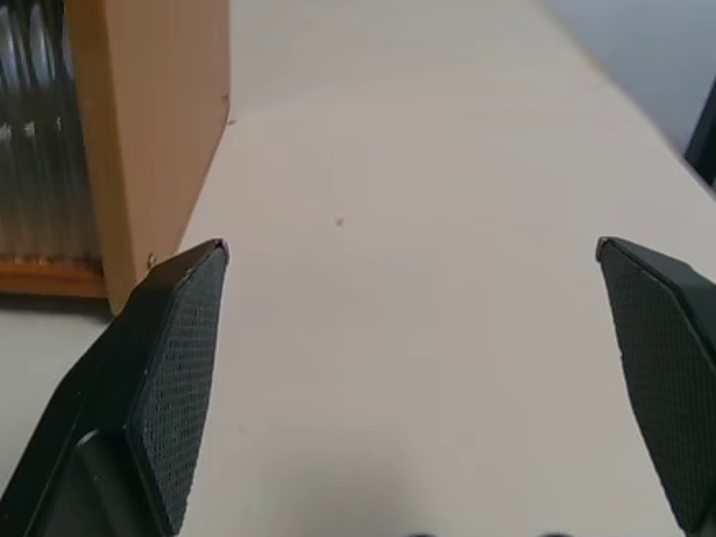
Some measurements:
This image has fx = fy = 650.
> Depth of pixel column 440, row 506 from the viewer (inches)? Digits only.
6.6
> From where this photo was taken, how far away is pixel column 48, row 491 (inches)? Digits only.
2.5
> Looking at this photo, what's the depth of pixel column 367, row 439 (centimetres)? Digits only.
18.5
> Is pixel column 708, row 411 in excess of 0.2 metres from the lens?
Nope.
